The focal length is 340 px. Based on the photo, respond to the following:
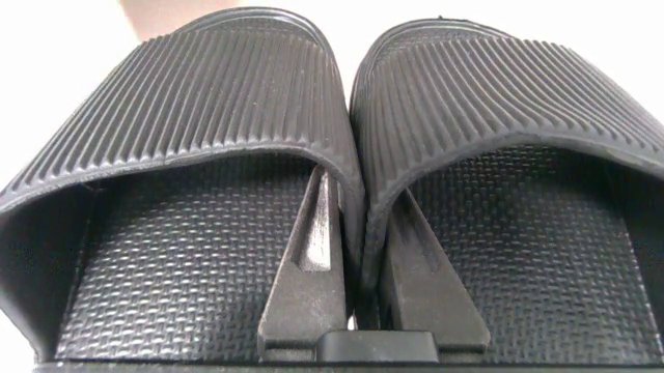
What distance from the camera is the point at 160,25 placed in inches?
9.31

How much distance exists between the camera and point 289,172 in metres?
0.12

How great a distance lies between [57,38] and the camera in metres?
0.25

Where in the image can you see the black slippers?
(353, 155)

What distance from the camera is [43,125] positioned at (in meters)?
0.33
